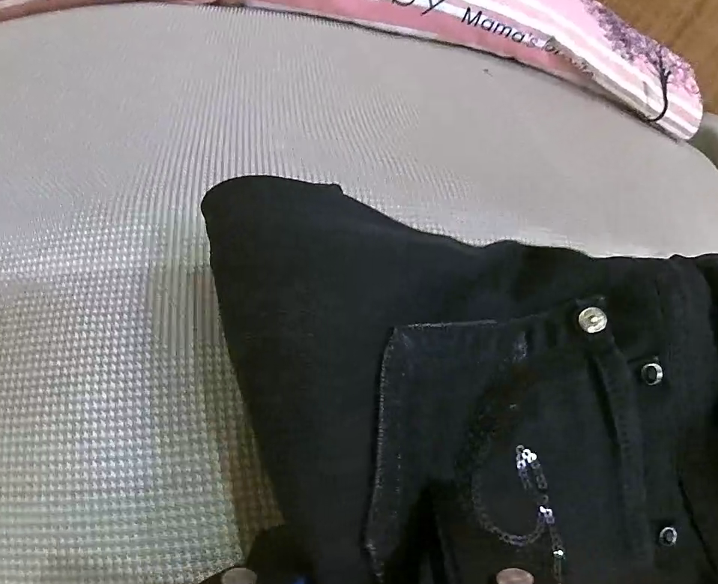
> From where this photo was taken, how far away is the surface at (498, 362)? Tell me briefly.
I'd estimate 13.8 cm.
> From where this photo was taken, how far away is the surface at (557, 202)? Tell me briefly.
I'd estimate 27.7 cm.
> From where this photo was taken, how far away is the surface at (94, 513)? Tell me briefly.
I'd estimate 11.2 cm.
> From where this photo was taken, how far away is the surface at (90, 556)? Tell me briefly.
I'd estimate 10.4 cm.
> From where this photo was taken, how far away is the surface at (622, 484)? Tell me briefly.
I'd estimate 12.8 cm.
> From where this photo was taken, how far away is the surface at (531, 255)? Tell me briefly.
I'd estimate 16.3 cm.
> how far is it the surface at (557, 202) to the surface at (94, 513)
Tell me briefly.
Straight line: 29.4 cm.
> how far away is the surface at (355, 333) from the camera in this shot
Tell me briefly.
It's about 12.9 cm away.
